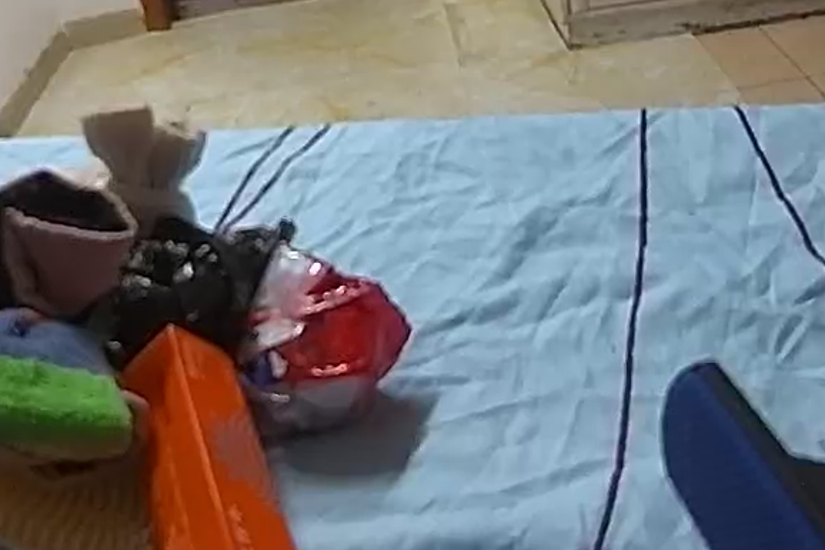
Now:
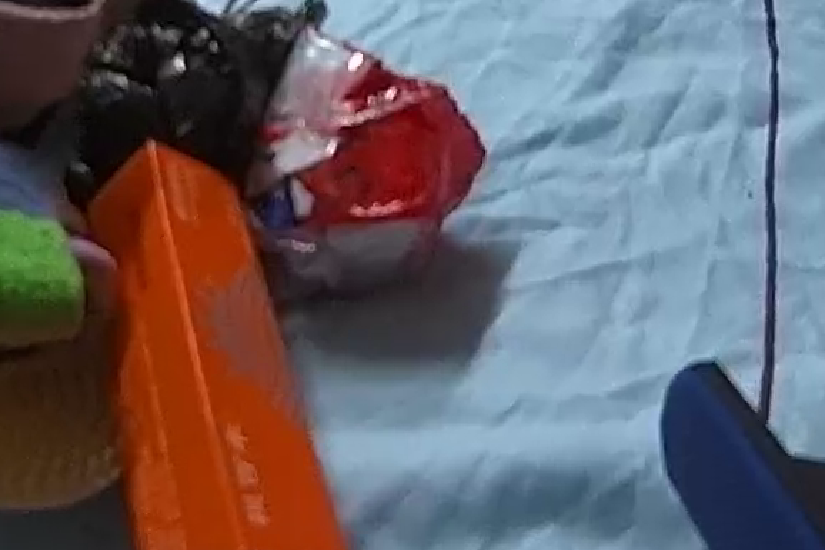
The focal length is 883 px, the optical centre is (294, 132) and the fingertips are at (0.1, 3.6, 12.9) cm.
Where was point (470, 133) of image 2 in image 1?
[399, 317]
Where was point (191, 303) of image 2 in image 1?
[202, 431]
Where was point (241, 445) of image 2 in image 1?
[238, 518]
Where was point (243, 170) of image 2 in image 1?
[235, 345]
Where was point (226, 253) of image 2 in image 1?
[225, 400]
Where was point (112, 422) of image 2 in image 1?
[146, 512]
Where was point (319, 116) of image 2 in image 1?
[289, 306]
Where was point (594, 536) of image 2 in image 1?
out of view
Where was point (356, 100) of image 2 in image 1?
[315, 295]
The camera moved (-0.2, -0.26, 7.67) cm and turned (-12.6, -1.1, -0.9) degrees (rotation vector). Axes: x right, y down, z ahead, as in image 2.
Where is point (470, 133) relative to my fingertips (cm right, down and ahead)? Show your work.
Same point in image 1: (399, 317)
Lens distortion: small
With the camera's turn undone = (399, 317) rotated by (12.6, 1.1, 0.9) degrees = (413, 122)
Shift in x = 413 - 470 = -57 px
Pixels from centre = 413 - 294 = 119 px
Depth = (focal length × move right - pixels from centre × move ahead) / shift = (883 × (-0.2) - 119 × 7.67) / (-57) = (-176.6 - 912.73) / (-57) = -1089.33 / (-57) = 19.1 cm
Right of the camera = (x - centre x) × depth / focal length = (470 - 294) × 19.1 / 883 = 3.8 cm
Down from the camera = (y - centre y) × depth / focal length = (133 - 132) × 19.1 / 883 = 0.0 cm
Offset = (right, down, depth) - fingertips = (3.8, 0.0, 19.1) - (0.1, 3.6, 12.9) = (3.7, -3.6, 6.2) cm
Between the fingers? no
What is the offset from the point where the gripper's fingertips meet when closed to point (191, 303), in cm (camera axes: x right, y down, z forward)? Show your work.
Same point in image 1: (202, 431)
Lens distortion: too large to triangulate
Estimated depth ≈ 14.8 cm
Right of the camera = (x - centre x) × depth / focal length = (191 - 294) × 14.8 / 883 = -1.7 cm
Down from the camera = (y - centre y) × depth / focal length = (303 - 132) × 14.8 / 883 = 2.9 cm
Offset = (right, down, depth) - fingertips = (-1.7, 2.9, 14.8) - (0.1, 3.6, 12.9) = (-1.8, -0.7, 1.9) cm
Between the fingers? no
